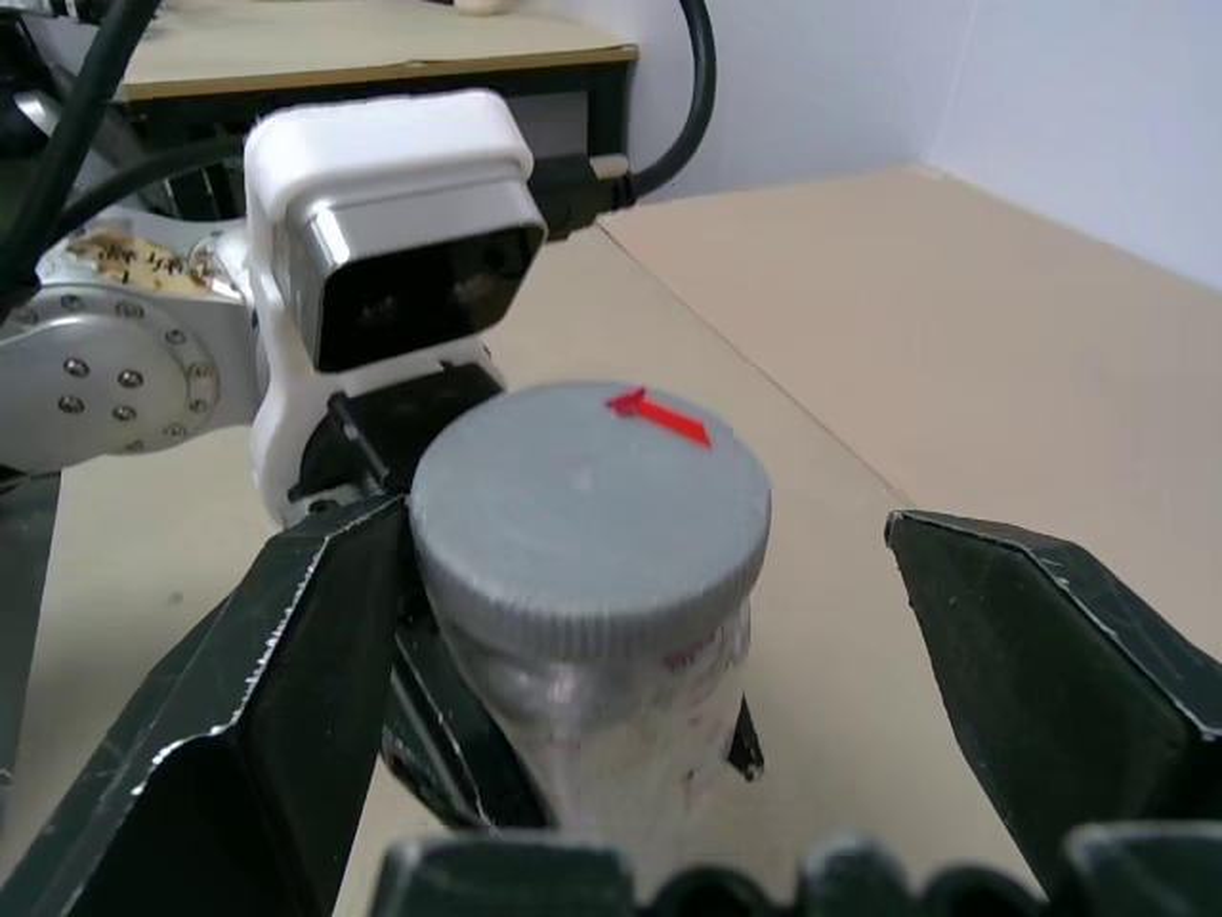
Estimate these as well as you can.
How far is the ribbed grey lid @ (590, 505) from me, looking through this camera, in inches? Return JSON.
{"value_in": 4}
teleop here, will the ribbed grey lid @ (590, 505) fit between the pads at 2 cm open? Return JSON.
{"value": false}
